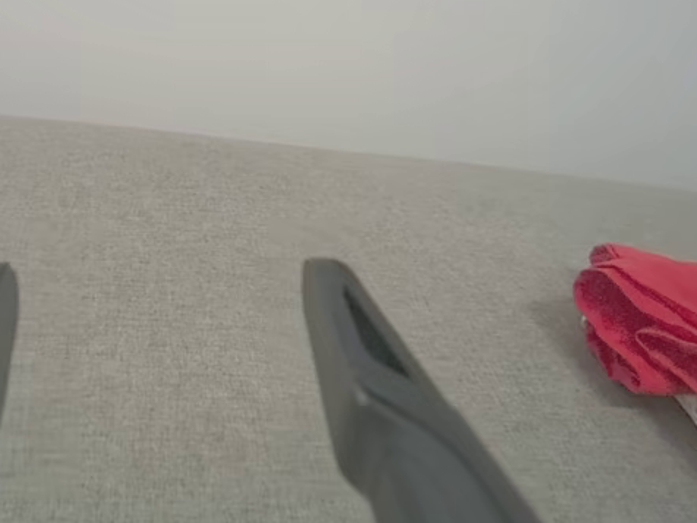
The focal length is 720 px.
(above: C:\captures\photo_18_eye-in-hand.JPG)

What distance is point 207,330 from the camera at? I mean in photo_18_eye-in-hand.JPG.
roughly 30.4 centimetres
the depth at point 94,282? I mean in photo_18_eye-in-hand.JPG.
roughly 31.1 centimetres
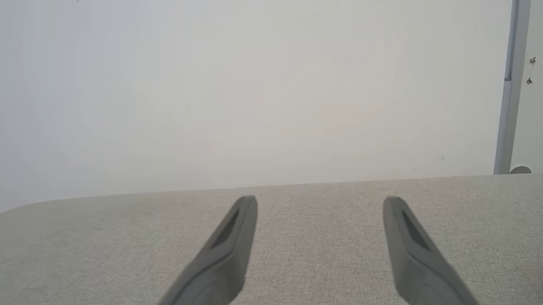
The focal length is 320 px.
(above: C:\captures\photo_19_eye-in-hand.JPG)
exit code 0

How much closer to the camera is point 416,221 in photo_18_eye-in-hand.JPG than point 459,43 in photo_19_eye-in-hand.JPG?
8.3 centimetres
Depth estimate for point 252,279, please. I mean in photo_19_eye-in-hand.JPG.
roughly 31.4 centimetres
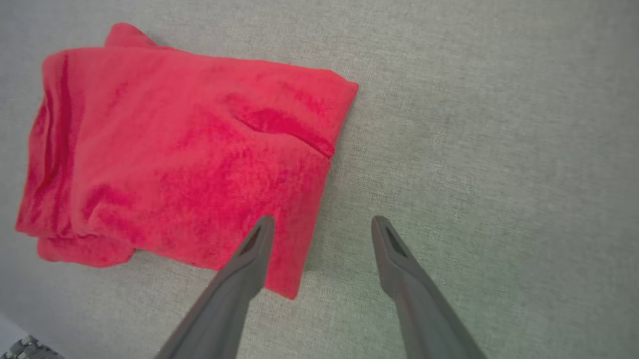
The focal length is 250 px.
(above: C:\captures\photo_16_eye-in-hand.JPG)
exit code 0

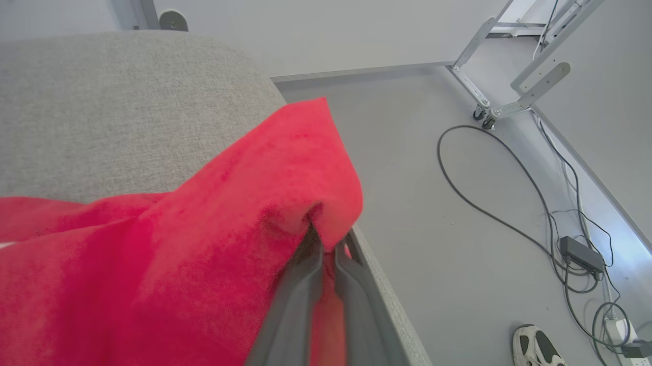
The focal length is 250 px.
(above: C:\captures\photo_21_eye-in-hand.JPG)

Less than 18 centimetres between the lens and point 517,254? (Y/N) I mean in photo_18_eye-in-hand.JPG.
N
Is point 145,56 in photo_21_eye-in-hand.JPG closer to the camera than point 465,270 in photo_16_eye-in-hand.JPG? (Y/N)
N
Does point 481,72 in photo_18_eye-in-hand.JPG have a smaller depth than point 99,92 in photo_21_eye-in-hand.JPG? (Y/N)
N
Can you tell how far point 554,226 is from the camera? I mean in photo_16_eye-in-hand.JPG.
roughly 14.3 centimetres
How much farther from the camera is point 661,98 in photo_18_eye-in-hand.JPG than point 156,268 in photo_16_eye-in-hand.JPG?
62.5 centimetres
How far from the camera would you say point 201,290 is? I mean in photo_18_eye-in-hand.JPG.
roughly 32.5 centimetres
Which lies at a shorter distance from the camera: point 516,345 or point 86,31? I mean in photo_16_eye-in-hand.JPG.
point 516,345
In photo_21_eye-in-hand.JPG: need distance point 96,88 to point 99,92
roughly 0.6 centimetres
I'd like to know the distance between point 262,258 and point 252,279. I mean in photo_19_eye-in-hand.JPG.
roughly 2.9 centimetres
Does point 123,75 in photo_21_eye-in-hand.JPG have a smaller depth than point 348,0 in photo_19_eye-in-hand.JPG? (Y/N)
Y
